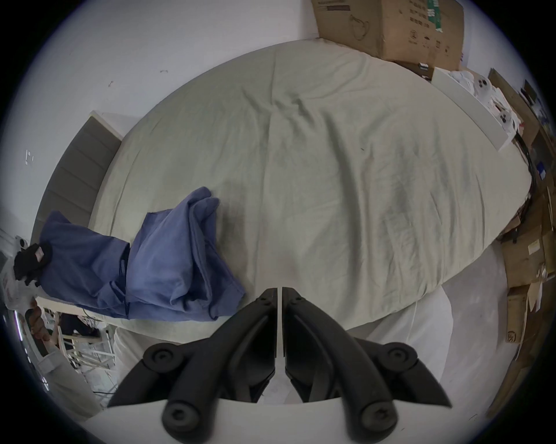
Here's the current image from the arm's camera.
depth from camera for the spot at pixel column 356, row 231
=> 15.7 centimeters.
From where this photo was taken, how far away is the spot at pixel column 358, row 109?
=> 21.5 centimeters.
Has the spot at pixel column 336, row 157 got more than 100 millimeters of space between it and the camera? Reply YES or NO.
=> YES.
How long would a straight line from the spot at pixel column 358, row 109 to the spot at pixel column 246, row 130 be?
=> 19.8 centimeters.
